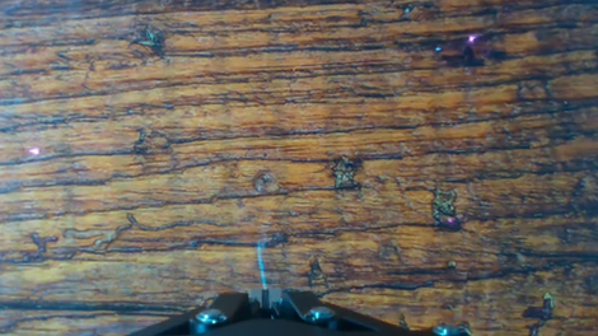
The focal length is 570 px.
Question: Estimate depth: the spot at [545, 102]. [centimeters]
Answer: Approx. 43.1 cm

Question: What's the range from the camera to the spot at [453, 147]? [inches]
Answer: Approx. 17.0 in

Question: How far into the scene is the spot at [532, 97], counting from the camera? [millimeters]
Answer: Approx. 431 mm

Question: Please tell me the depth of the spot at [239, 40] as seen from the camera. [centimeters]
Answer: Approx. 42.6 cm

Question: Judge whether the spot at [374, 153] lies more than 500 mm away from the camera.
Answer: No

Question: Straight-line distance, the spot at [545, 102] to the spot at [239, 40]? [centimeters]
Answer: Approx. 23.1 cm

